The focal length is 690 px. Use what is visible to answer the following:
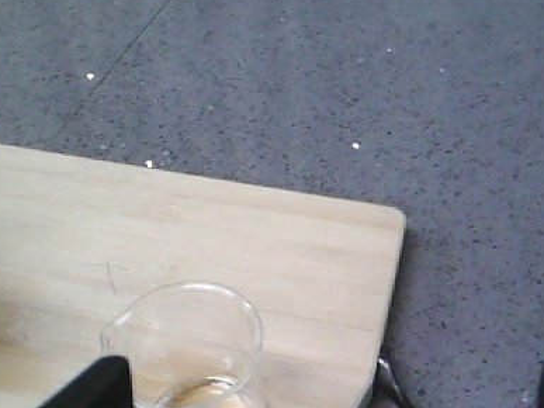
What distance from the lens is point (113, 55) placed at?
48.9cm

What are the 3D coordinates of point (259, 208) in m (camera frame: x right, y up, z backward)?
(-0.006, -0.002, -0.344)

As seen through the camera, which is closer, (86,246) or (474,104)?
(86,246)

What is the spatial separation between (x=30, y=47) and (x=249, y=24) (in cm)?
15.2

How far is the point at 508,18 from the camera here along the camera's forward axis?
502 mm

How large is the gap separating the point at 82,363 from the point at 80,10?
0.330 metres

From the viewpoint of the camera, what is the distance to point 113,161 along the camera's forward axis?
0.407 m

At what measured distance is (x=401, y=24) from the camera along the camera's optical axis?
503 mm

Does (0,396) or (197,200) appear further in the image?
(197,200)

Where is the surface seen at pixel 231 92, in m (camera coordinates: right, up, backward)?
(-0.026, 0.072, -0.451)

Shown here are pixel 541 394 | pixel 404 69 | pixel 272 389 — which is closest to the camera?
pixel 541 394

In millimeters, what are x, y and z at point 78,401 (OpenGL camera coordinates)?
(-26, -27, -97)

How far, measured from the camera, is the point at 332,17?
0.516 metres

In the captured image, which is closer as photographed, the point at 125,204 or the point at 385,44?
the point at 125,204

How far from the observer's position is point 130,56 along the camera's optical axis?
0.487 m

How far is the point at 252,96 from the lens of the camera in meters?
0.447

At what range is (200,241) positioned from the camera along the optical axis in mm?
331

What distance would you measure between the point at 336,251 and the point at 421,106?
0.501ft

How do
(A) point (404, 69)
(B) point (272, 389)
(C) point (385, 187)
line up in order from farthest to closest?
(A) point (404, 69)
(C) point (385, 187)
(B) point (272, 389)

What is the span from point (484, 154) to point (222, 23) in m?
0.226

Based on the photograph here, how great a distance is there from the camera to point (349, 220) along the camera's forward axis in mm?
335

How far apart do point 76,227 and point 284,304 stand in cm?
11.2

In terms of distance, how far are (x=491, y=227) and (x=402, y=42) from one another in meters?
0.186
